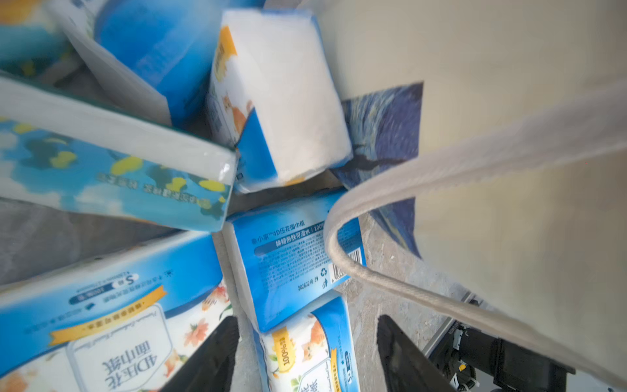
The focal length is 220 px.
Operator: how far ahead along the gripper direction is the cat-print pack at 305,353
Answer in inches.
Robot: 2.2 in
Operator: how far ahead along the gripper direction is the white-ended pack at 275,113
Answer in inches.
Robot: 2.8 in
Operator: how far ahead along the gripper direction is the blue-backed pack at 286,271
Answer in inches.
Robot: 3.2 in
Operator: Gripper needs to go left or right to reach the white-ended pack at 275,113?
Robot: left
Operator: Q: in the end effector's frame, how should the end effector translate to align with the cat-print pack at 305,353? Answer in inches.
Robot: 0.1 in left, 4.6 in down
Operator: Which way is the blue-backed pack at 286,271 from the gripper, left or right?
Robot: left
